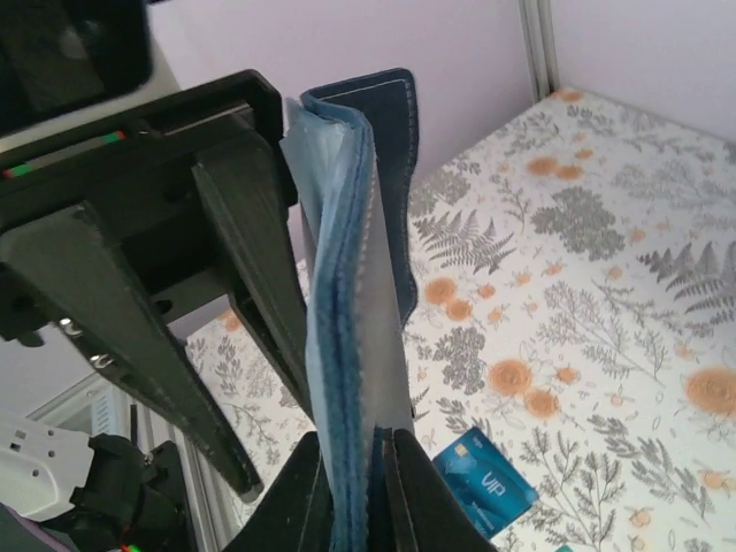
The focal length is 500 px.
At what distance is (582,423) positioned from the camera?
445 mm

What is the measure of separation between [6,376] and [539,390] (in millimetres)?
714

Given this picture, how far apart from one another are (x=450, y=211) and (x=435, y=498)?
64.8cm

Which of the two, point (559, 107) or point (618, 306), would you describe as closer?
point (618, 306)

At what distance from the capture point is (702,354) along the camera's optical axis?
446mm

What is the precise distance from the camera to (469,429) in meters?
0.480

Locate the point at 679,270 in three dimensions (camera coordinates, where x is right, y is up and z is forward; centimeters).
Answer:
(31.6, 0.5, 50.8)

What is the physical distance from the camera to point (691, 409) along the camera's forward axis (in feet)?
1.377

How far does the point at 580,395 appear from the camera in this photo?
462mm

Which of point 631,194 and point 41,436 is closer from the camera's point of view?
point 41,436

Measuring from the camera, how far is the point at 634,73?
65.7cm

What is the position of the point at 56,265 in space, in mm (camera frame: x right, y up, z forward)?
(-71, 3, 110)

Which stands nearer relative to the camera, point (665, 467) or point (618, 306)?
point (665, 467)

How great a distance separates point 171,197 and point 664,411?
447 mm

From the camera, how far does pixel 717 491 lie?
37.7 cm

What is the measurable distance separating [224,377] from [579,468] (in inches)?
17.01

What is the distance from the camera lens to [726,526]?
1.189 ft
